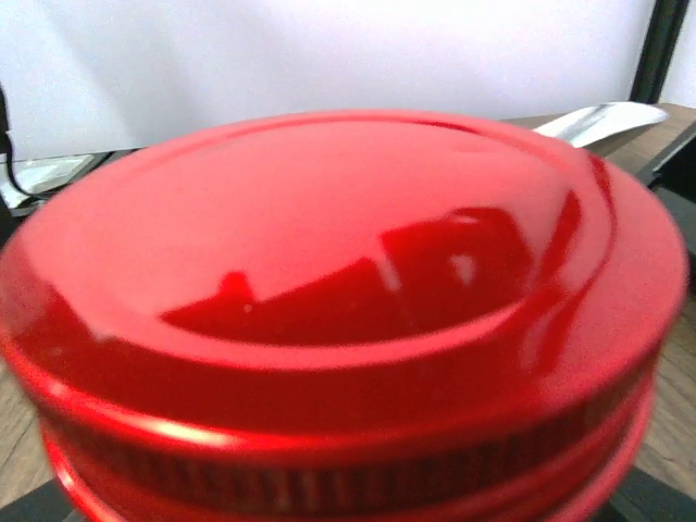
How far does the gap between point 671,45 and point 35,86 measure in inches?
33.14

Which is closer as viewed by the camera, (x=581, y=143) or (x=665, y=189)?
(x=665, y=189)

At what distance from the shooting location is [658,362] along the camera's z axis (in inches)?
7.27

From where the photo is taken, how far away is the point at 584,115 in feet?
1.12

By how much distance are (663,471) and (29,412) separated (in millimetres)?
252

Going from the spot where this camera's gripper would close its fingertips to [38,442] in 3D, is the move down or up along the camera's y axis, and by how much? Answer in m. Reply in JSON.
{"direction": "down", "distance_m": 0.040}

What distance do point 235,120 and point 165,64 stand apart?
103 mm

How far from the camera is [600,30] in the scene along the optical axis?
58.8 centimetres

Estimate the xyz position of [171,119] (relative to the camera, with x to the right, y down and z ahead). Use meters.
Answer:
(-0.228, -0.185, 0.551)

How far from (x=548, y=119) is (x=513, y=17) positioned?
5.62 inches

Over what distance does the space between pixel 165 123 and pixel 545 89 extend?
53.7 centimetres

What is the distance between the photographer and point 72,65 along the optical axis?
0.50 meters

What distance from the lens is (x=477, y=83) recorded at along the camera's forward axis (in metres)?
0.60

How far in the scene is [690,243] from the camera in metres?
0.21

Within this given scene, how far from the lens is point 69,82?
1.679ft

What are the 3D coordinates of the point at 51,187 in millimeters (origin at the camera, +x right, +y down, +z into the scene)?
(-311, -77, 444)

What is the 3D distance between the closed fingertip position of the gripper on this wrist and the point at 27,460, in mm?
151

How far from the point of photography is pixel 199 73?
53.1 centimetres

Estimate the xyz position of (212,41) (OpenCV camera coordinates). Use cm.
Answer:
(-16.4, -26.9, 51.7)

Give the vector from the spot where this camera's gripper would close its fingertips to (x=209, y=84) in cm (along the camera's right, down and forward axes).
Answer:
(-17.6, -26.0, 44.4)

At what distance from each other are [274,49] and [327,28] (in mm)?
72

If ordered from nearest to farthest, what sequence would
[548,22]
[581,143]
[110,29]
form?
1. [581,143]
2. [110,29]
3. [548,22]

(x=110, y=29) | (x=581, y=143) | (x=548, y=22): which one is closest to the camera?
(x=581, y=143)

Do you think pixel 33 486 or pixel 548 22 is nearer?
pixel 33 486

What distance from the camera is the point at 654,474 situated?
0.14 metres

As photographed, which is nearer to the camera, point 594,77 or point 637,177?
point 637,177

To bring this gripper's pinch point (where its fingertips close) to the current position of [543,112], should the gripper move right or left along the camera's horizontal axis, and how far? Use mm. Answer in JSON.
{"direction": "right", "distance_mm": 295}
